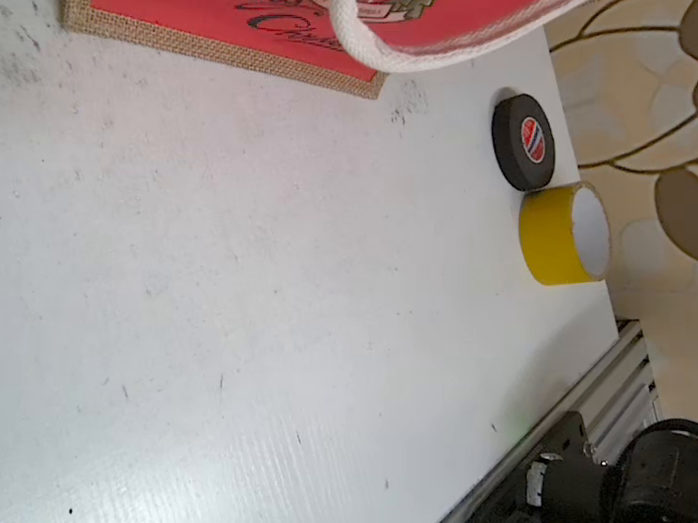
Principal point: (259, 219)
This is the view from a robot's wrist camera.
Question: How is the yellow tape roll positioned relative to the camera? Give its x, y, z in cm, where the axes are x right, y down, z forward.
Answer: (27.8, 1.6, 57.0)

